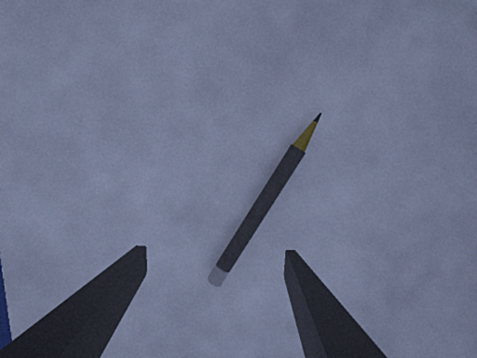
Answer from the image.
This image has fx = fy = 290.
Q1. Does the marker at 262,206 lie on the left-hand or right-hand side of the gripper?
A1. right

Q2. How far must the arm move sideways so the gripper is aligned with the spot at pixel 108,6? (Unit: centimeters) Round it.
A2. 7 centimeters left

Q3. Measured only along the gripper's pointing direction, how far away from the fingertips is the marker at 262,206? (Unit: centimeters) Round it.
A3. 6 centimeters

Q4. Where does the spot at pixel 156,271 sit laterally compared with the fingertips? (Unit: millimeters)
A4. 49 millimeters left

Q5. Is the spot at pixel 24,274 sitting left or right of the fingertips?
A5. left

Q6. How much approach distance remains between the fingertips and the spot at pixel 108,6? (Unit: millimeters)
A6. 71 millimeters

